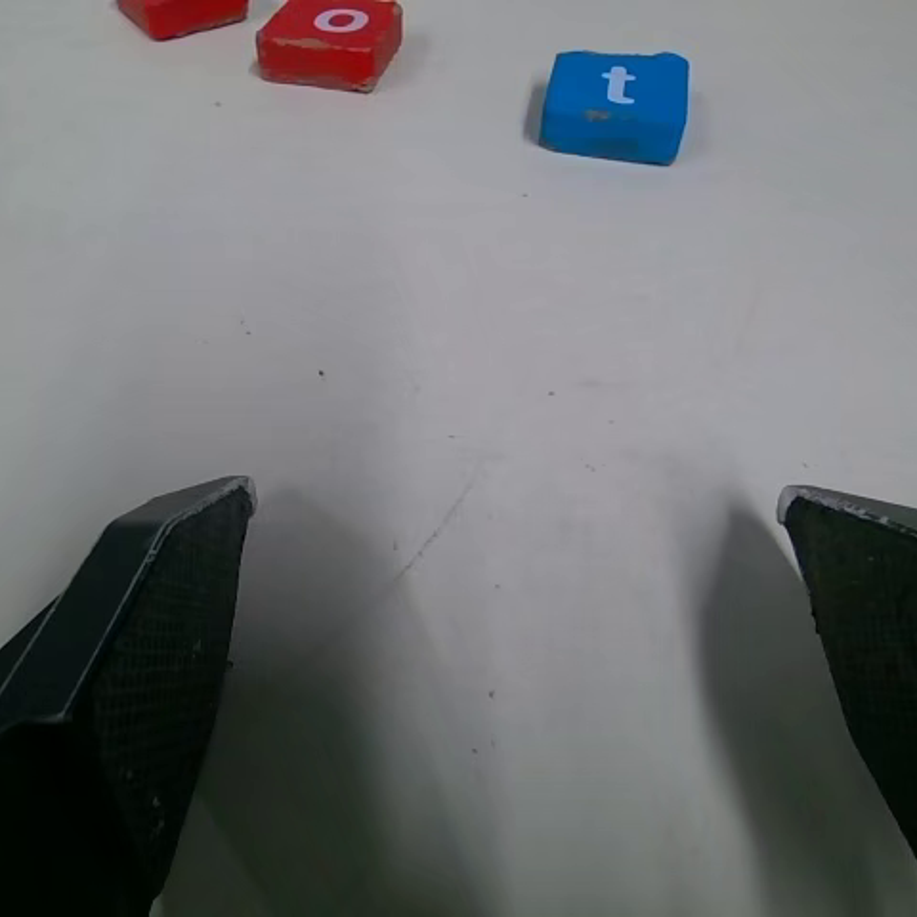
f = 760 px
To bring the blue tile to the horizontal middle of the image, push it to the left.
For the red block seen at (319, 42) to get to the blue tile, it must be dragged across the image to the right.
